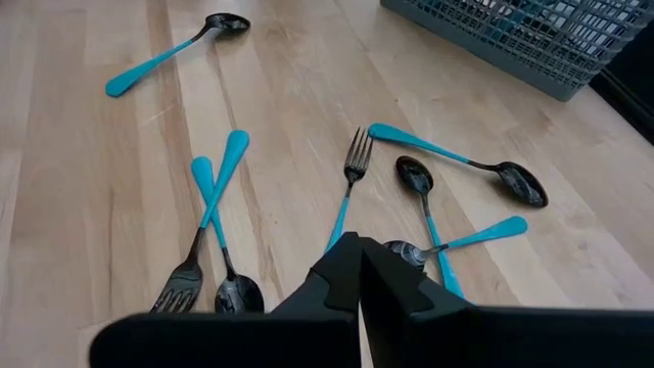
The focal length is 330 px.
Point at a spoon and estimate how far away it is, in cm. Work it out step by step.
Location: (518, 179)
Edge pixels: (380, 122), (545, 194)
Span in the image = √((545 - 380)² + (194 - 122)²) = 180 px
Real span ≈ 18.5 cm
Depth = focal length × real span / span in the image = 330 × 18.5 / 180 = 33.9 cm
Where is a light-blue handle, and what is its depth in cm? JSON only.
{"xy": [119, 85], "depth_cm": 34.4}
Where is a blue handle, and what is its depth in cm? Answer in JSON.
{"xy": [239, 138], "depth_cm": 33.0}
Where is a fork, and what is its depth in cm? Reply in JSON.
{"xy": [360, 151], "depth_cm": 34.2}
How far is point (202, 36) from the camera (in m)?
0.412
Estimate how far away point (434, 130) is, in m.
0.376
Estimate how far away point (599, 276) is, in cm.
30.2
